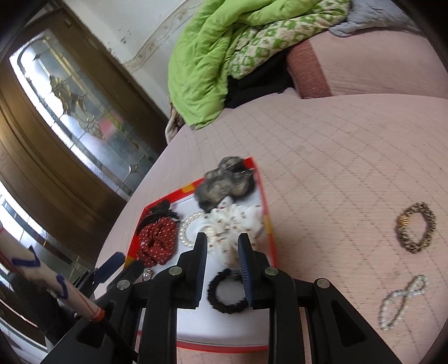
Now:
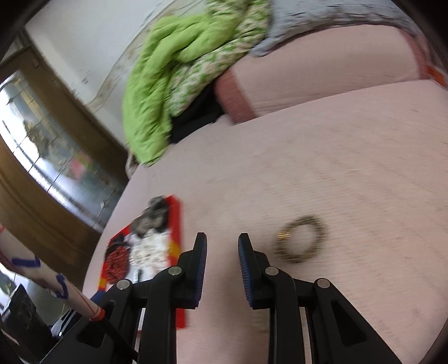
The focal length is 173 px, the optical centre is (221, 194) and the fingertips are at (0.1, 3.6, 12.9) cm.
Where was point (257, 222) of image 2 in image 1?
[371, 203]
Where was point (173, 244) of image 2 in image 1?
[266, 221]
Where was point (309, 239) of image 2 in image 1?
[425, 228]
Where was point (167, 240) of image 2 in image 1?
[259, 215]
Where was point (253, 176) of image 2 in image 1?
[352, 153]
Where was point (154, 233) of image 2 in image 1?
[232, 203]
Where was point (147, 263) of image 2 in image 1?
[220, 246]
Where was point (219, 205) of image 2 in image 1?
[317, 178]
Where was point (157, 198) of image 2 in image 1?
[230, 159]
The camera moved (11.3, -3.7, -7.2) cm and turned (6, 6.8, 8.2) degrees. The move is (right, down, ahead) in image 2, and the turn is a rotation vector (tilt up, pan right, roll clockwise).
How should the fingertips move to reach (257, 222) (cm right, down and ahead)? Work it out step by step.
In image 1: (371, 203)
Lens distortion: too large to triangulate
Depth by eye ≈ 24.0 cm
Right of the camera ≈ 5.1 cm
Down from the camera ≈ 4.0 cm
From the fingertips = (right, down, depth) - fingertips = (5.1, 4.0, 24.0) - (0.1, 3.6, 12.9) = (5.0, 0.4, 11.1) cm
Between the fingers? no
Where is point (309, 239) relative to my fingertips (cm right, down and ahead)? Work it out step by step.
In image 1: (425, 228)
Lens distortion: too large to triangulate
Depth by eye ≈ 18.1 cm
Right of the camera ≈ 10.5 cm
Down from the camera ≈ 5.4 cm
From the fingertips = (right, down, depth) - fingertips = (10.5, 5.4, 18.1) - (0.1, 3.6, 12.9) = (10.4, 1.8, 5.2) cm
Between the fingers? no
